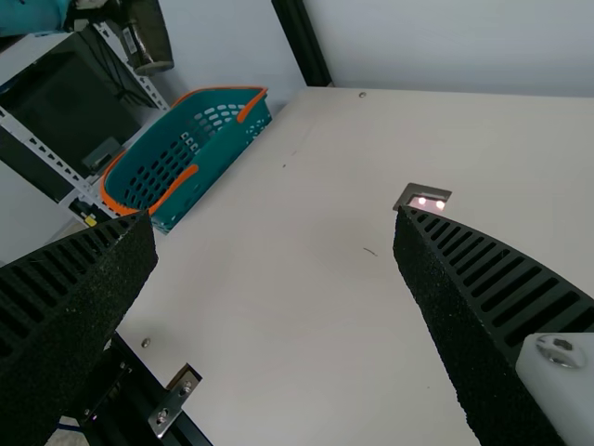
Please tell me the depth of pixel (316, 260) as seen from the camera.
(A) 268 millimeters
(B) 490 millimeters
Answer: B
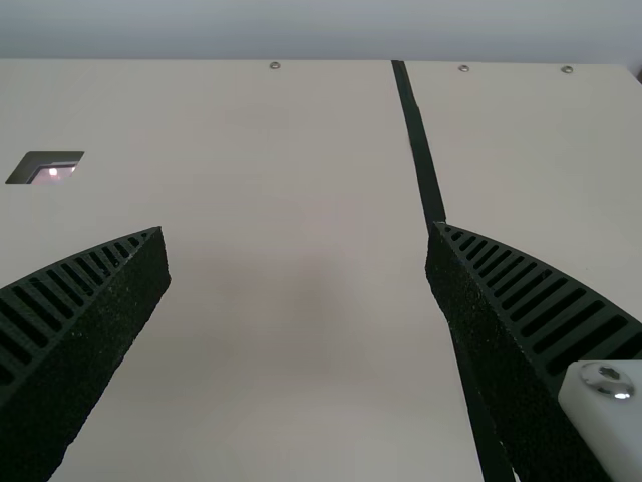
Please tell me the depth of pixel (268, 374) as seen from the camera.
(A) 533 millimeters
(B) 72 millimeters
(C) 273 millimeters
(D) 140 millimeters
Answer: C
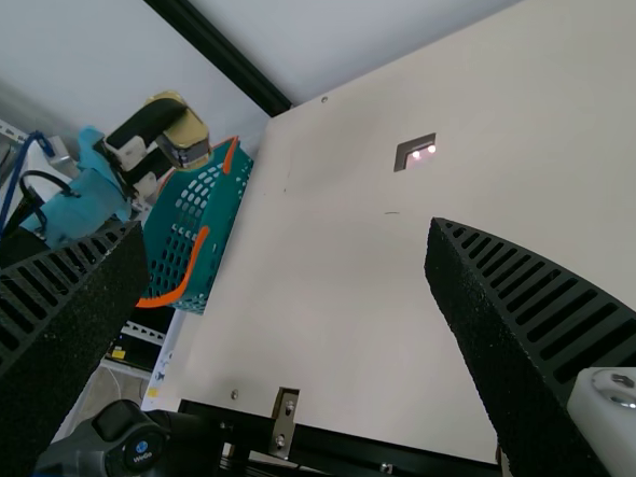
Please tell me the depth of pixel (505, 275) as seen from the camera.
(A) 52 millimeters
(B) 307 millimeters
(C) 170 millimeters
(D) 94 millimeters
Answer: D
